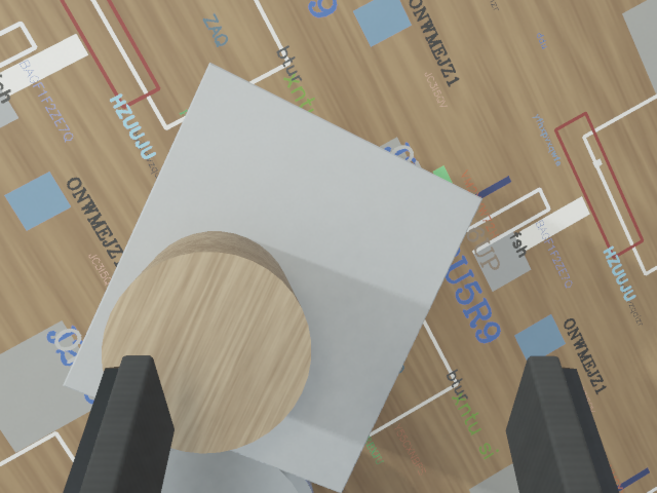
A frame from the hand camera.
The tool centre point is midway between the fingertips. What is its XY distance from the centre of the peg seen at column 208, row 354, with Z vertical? approximately 1.0 inches
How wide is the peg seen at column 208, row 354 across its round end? approximately 1.9 inches
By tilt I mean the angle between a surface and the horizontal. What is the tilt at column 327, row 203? approximately 0 deg
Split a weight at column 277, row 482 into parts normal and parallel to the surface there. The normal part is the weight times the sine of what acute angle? approximately 90 deg
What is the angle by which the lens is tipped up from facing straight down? approximately 11 deg
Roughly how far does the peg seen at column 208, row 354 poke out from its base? approximately 2.0 inches
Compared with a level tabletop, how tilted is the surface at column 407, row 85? approximately 0 deg
